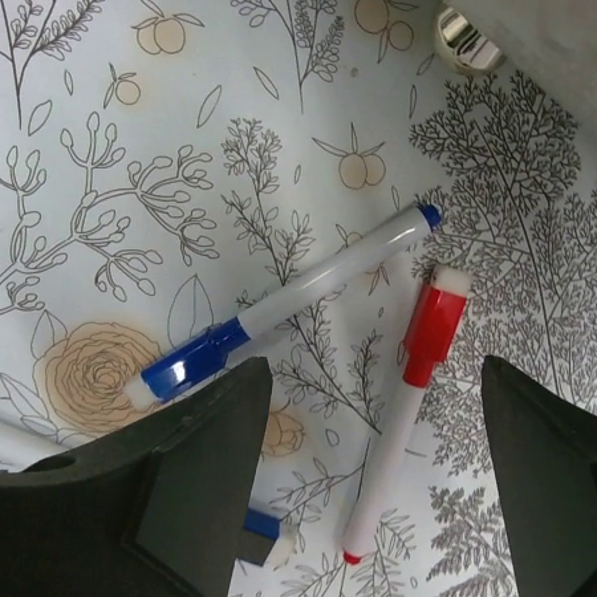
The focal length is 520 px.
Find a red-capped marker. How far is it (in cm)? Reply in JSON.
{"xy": [438, 311], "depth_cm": 16.9}
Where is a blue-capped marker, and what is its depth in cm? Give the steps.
Location: (197, 360)
Edges: (131, 401), (437, 209)
Span in pixels = √((437 − 131)² + (401 − 209)²) = 361 px
Physical span ≈ 11.2 cm
Distance from the camera = focal length × physical span / span in pixels = 520 × 11.2 / 361 = 16.1 cm
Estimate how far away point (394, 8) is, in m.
0.158
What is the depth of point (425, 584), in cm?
20.4
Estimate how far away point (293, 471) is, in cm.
18.4
